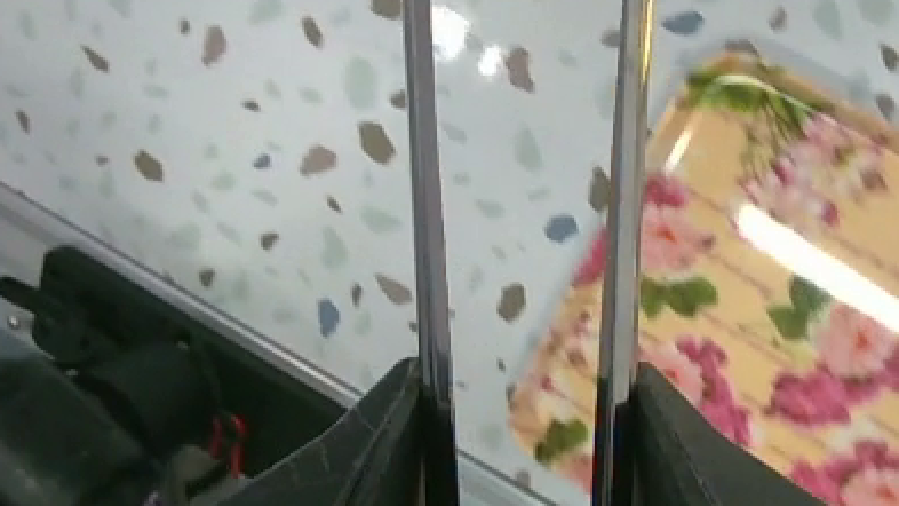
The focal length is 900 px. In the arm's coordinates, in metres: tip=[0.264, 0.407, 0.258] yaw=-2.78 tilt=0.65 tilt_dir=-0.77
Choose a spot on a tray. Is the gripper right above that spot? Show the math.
Tray: at (893, 326)
Going straight down, the gripper lands at: (721, 153)
Error right in the picture ≈ 0.074 m
Error up in the picture ≈ -0.068 m
Picture right, in the arm's axes = (cos(yaw), sin(yaw)) = (cos(-2.78), sin(-2.78)) = (-0.935, -0.354)
Picture up, in the arm's axes = (-sin(yaw), cos(yaw)) = (0.354, -0.935)
Move = error right * picture right + error up * picture up = 0.074 * (-0.935, -0.354) + (-0.068) * (0.354, -0.935) = (-0.093, 0.037) m
New position = tip + move = (0.264, 0.407) + (-0.093, 0.037) = (0.171, 0.444) m
Length of the move = sqrt((-0.093)^2 + 0.037^2) = 0.100 m
Lined up (within 0.02 m)? 0.100 >= 0.02, so no
